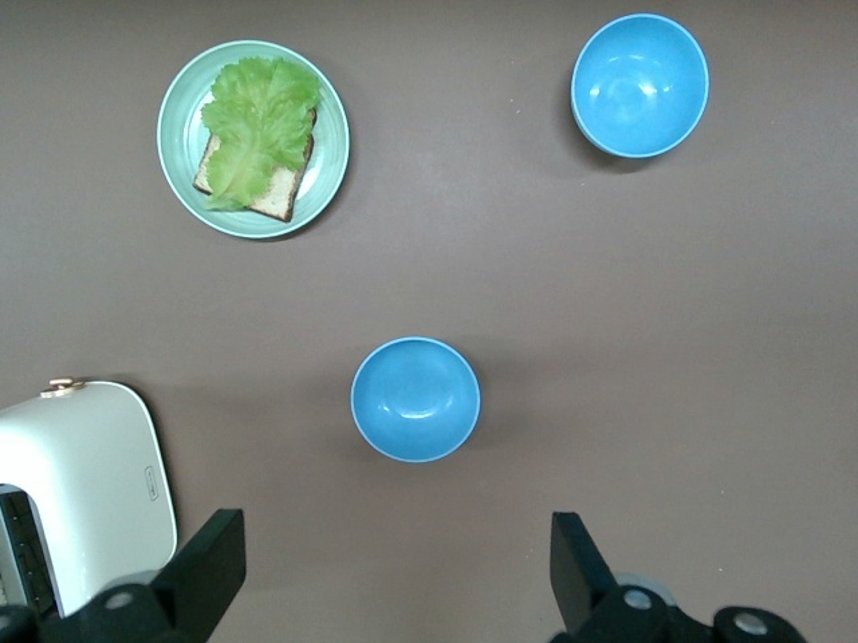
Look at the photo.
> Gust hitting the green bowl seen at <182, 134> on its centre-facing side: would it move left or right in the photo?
left
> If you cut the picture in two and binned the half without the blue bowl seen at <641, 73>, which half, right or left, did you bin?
left
